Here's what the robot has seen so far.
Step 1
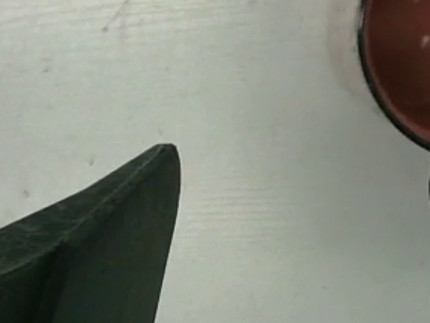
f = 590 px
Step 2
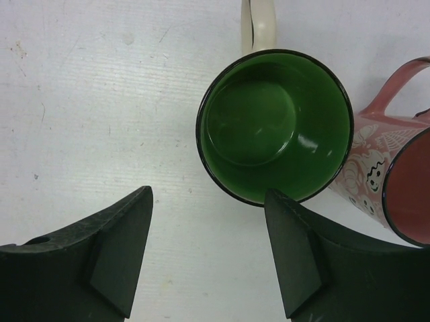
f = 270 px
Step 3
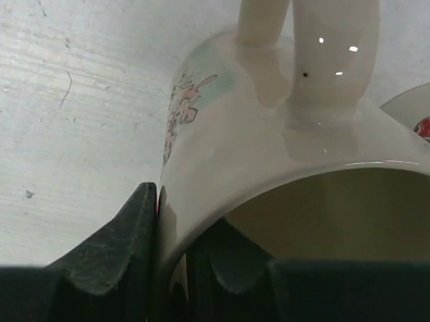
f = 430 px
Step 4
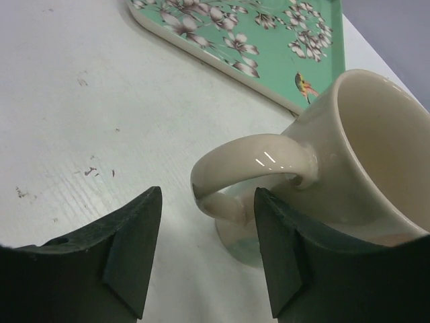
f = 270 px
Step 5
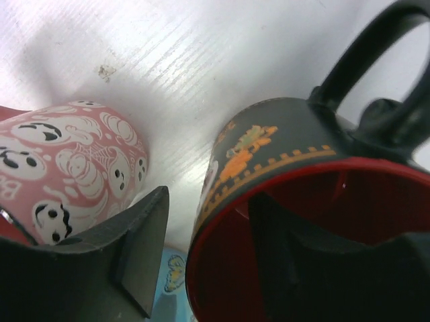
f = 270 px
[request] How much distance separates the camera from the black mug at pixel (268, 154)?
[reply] Approximately 9.1 cm.
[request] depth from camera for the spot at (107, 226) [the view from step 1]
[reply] 10.2 cm.
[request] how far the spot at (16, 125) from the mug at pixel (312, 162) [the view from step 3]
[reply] Estimated: 18.1 cm.
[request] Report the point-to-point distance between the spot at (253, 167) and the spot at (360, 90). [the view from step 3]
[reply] It's about 2.8 cm.
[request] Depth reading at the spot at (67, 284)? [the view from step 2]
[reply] Approximately 6.2 cm.
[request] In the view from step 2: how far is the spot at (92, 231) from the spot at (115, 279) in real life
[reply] That's roughly 2.4 cm.
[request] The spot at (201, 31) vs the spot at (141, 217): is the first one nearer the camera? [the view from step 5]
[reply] no
